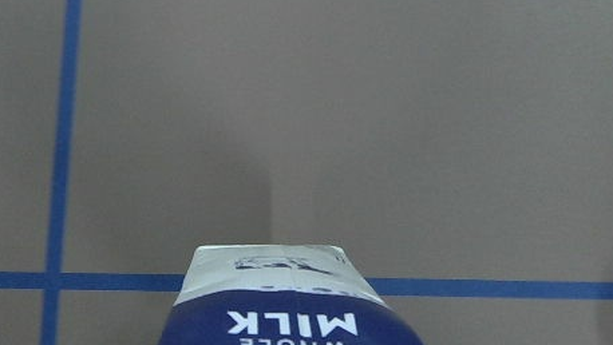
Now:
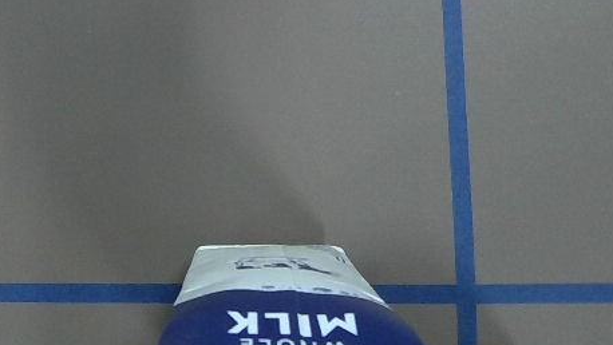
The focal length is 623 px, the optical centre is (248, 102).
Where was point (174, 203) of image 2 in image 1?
[372, 203]
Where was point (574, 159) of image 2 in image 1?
out of view
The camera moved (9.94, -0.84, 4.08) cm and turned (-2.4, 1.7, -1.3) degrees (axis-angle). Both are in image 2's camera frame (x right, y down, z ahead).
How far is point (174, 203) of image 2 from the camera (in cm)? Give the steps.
Same point in image 1: (372, 203)
Lens distortion: small
Without the rotation = (372, 203) rotated by (2.4, -1.7, 1.3) degrees = (350, 178)
Parallax in x = 350 − 174 = 176 px
Pixels from centre = 350 − 248 = 102 px
Depth = (focal length × move right − pixels from centre × move ahead) ÷ parallax = (623 × 9.94 − 102 × 4.08) ÷ 176 = (6192.62 − 416.16) ÷ 176 = 5776.46 ÷ 176 = 32.8 cm
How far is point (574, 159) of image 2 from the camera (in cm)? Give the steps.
Same point in image 1: out of view, so can't triangulate
Estimated depth ≈ 32.4 cm
